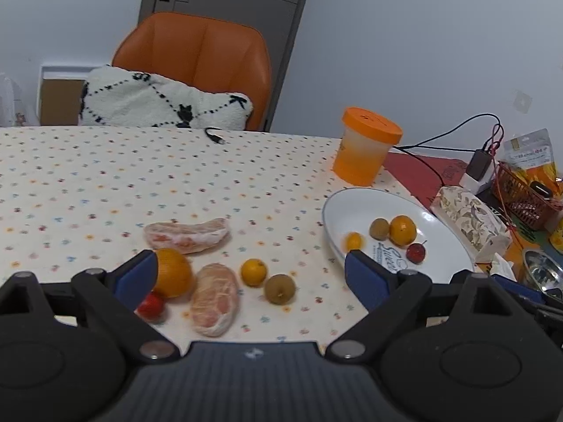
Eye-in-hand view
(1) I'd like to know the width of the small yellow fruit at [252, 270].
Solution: 2.5 cm.
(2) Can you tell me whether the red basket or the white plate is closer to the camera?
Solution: The white plate.
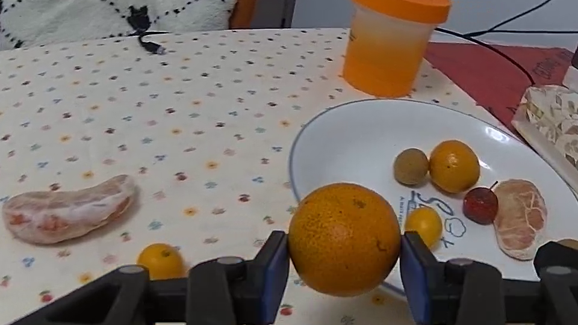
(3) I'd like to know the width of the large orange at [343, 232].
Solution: 3.6 cm.
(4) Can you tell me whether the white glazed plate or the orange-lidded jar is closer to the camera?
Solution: The white glazed plate.
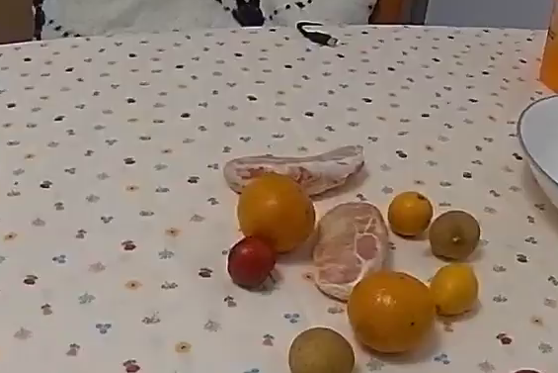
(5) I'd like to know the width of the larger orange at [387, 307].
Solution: 4.0 cm.
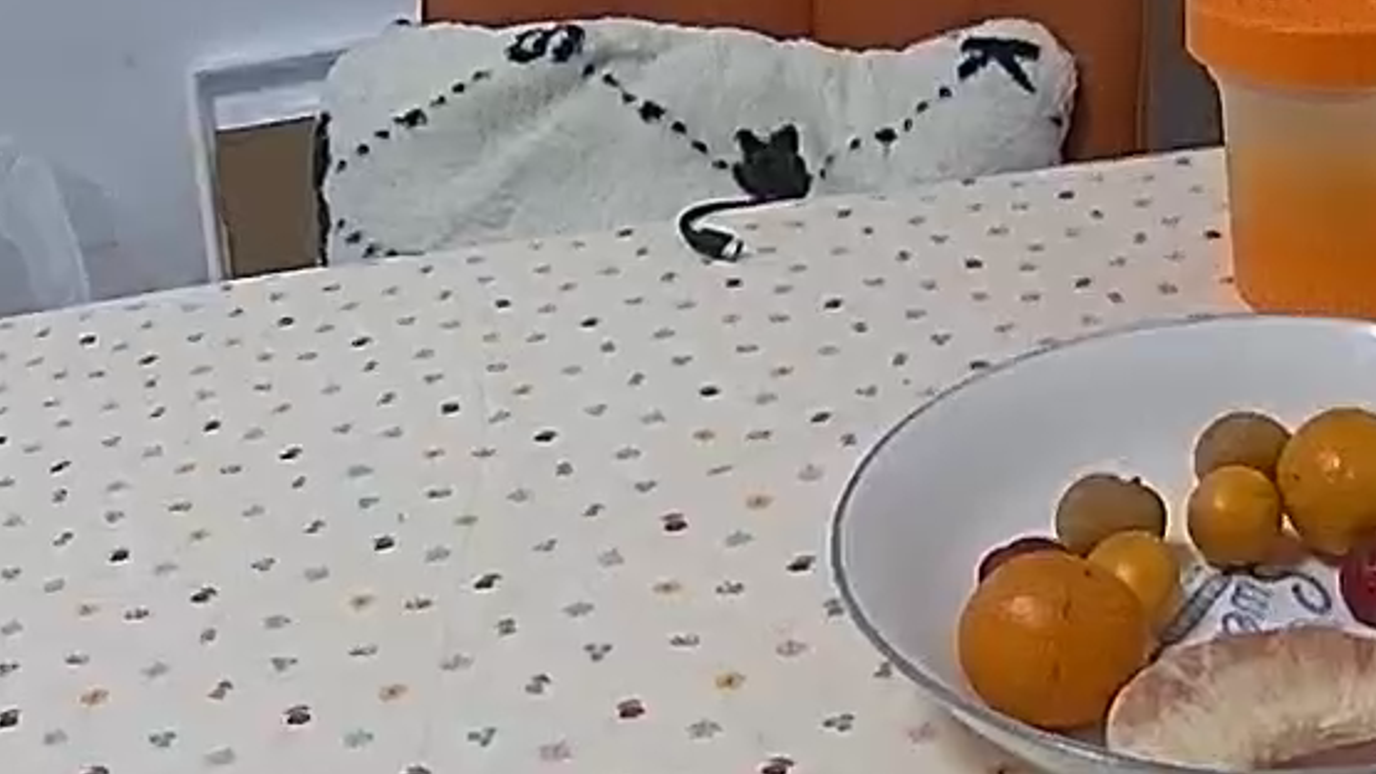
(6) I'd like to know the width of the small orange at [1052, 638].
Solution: 3.9 cm.
